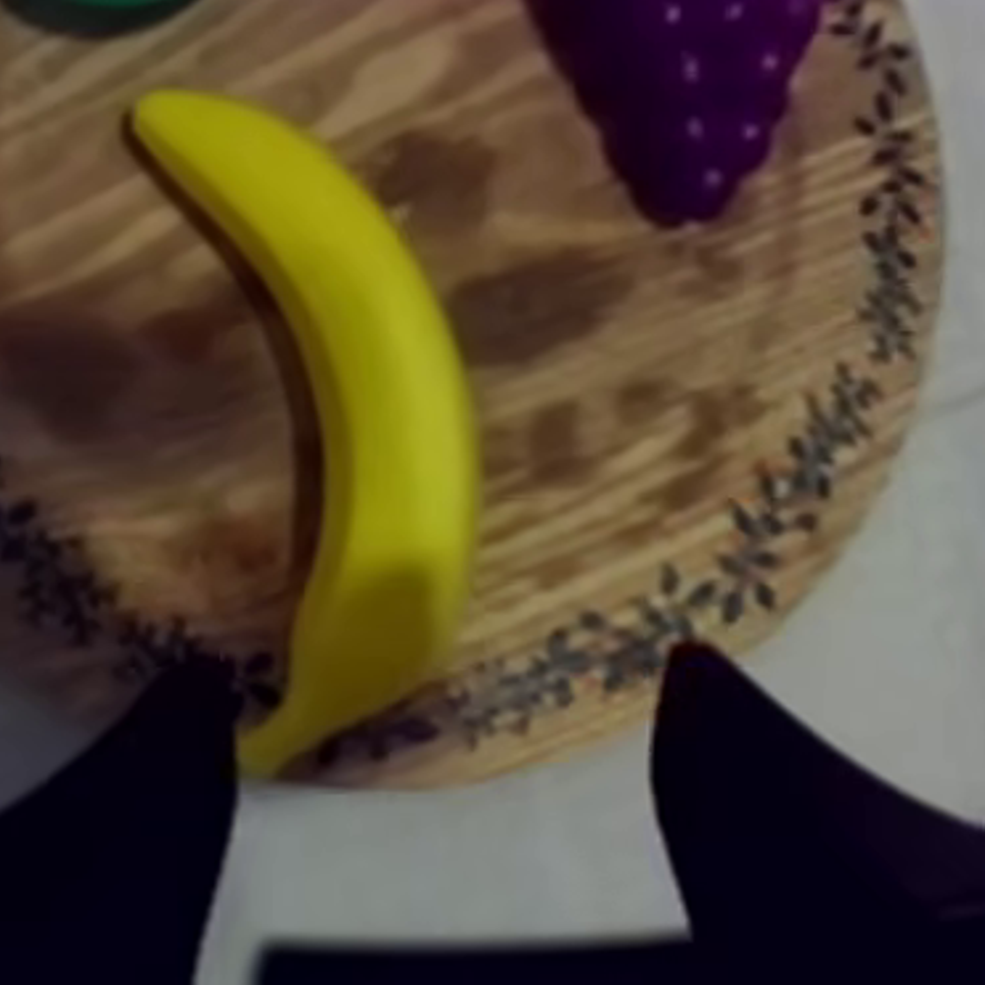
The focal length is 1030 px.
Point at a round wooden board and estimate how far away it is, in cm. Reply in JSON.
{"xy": [72, 387], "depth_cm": 23.6}
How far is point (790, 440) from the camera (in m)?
0.275
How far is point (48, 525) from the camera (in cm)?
23.4
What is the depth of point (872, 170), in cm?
27.6
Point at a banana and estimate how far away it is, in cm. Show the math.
Position in the image: (377, 414)
Edge pixels: (270, 116), (378, 710)
Span in pixels = √((378 - 270)² + (710 - 116)²) = 604 px
Actual span ≈ 13.9 cm
Depth = focal length · actual span / span in pixels = 1030 · 13.9 / 604 = 23.7 cm
